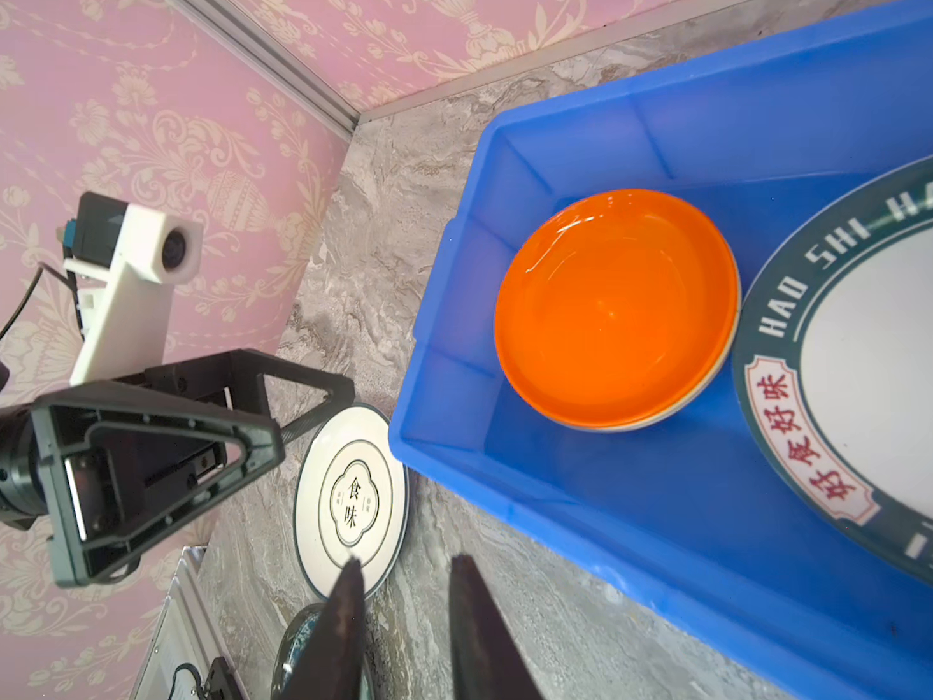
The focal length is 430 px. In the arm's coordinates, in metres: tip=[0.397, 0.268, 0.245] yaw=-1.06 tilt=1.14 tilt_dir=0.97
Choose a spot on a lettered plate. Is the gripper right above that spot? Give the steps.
Lettered plate: pixel (875, 331)
Going straight down, the gripper lands at: (619, 577)
Offset right in the picture: about 0.114 m
Offset up in the picture: about 0.095 m
Picture right, in the arm's axes = (cos(yaw), sin(yaw)) = (cos(-1.06), sin(-1.06)) = (0.489, -0.872)
Picture up, in the arm's axes = (-sin(yaw), cos(yaw)) = (0.872, 0.489)
Move = offset right * picture right + offset up * picture up = 0.114 * (0.489, -0.872) + 0.095 * (0.872, 0.489) = (0.139, -0.053) m
Target = tip + move = (0.397, 0.268) + (0.139, -0.053) = (0.536, 0.215) m
Length of the move = sqrt(0.139^2 + (-0.053)^2) = 0.149 m
Lined up (within 0.02 m)? 0.149 >= 0.02, so no
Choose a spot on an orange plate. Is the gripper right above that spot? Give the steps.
Orange plate: pixel (620, 293)
Going straight down, the gripper lands at: (619, 577)
Offset right in the picture: about 0.014 m
Offset up in the picture: about 0.155 m
Picture right, in the arm's axes = (cos(yaw), sin(yaw)) = (cos(-1.06), sin(-1.06)) = (0.489, -0.872)
Picture up, in the arm's axes = (-sin(yaw), cos(yaw)) = (0.872, 0.489)
Move = offset right * picture right + offset up * picture up = 0.014 * (0.489, -0.872) + 0.155 * (0.872, 0.489) = (0.142, 0.064) m
Target = tip + move = (0.397, 0.268) + (0.142, 0.064) = (0.539, 0.332) m
Length of the move = sqrt(0.142^2 + 0.064^2) = 0.156 m
Lined up (within 0.02 m)? 0.156 >= 0.02, so no
